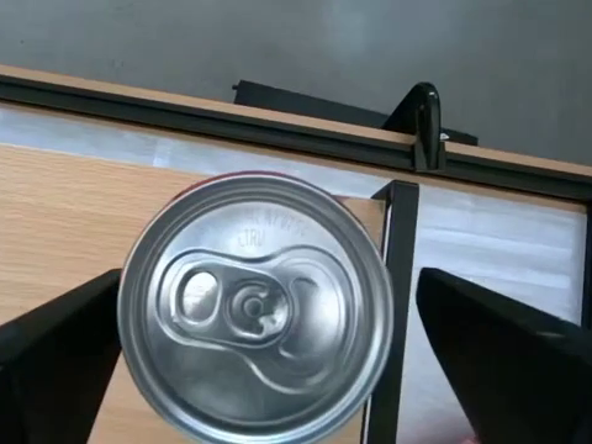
does the canned beverage located at (257, 294) fall within 8 mm of gripper tips -> no
